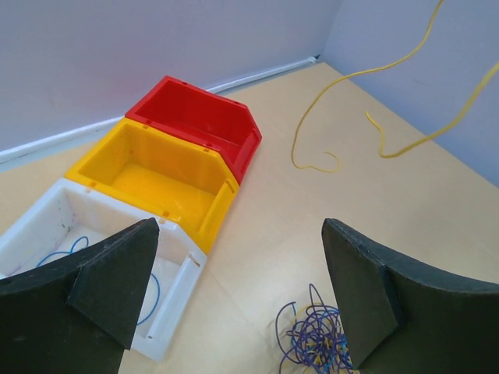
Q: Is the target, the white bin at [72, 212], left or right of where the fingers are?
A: Left.
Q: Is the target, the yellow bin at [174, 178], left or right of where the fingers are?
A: Left.
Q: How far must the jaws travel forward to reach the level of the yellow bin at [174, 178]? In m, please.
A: 0.222 meters.
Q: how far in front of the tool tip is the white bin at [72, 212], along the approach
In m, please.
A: 0.126 meters.
